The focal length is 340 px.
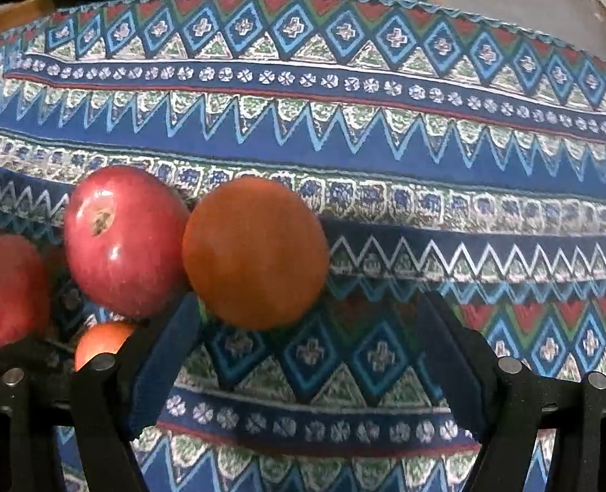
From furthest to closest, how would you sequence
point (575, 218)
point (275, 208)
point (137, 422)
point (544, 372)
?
point (575, 218) > point (544, 372) > point (275, 208) > point (137, 422)

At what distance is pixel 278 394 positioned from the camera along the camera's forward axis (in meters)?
0.16

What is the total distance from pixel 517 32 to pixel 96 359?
32.4 centimetres

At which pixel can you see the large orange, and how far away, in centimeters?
(257, 253), 12.4 centimeters

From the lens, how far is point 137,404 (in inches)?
2.73

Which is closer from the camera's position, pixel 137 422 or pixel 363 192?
pixel 137 422

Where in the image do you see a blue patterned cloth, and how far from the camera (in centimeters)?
(375, 138), 19.8 centimeters

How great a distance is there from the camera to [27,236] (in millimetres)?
175

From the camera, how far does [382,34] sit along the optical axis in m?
0.20

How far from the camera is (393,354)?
0.17 metres

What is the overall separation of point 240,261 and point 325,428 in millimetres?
98

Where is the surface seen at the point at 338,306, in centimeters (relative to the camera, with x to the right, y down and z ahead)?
(1.8, 3.2, 17.6)

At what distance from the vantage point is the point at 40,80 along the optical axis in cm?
19.1

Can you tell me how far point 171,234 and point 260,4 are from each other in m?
0.18

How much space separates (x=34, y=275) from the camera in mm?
127

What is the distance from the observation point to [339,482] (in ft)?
0.46

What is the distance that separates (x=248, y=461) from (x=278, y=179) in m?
0.16

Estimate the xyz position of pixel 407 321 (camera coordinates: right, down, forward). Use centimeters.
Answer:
(5.5, 4.1, 17.3)

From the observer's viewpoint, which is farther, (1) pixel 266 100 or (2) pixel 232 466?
(1) pixel 266 100
